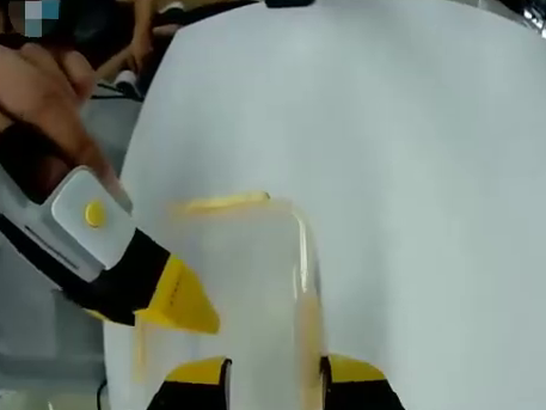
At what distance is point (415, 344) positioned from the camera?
150 mm

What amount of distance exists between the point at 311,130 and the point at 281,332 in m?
0.189

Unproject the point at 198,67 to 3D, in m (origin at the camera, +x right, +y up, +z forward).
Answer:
(-0.116, 0.223, 0.350)

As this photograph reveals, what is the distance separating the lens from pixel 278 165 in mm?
237

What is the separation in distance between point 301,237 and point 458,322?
0.503 feet

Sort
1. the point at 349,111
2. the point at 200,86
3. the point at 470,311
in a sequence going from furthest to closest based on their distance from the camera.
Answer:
the point at 200,86 > the point at 349,111 > the point at 470,311

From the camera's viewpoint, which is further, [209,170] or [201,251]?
[209,170]

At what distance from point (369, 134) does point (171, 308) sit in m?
0.226

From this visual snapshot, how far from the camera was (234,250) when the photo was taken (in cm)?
21.5

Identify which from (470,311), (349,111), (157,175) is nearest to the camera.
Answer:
(470,311)

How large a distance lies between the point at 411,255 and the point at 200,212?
194 mm

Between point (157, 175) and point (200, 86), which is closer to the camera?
point (157, 175)

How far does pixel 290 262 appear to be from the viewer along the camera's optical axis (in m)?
0.200

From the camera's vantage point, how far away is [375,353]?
15.6 centimetres

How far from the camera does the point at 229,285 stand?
20.4 cm

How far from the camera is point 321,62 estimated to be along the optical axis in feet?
0.938

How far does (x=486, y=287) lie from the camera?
0.149m

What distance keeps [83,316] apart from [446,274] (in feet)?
1.289

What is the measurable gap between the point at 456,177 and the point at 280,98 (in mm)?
204

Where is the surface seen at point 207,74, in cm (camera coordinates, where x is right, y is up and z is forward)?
(-9.6, 19.6, 33.3)

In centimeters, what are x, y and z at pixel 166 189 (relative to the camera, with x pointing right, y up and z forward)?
(-11.7, 1.9, 26.2)

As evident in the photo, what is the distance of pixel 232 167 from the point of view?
0.249 metres
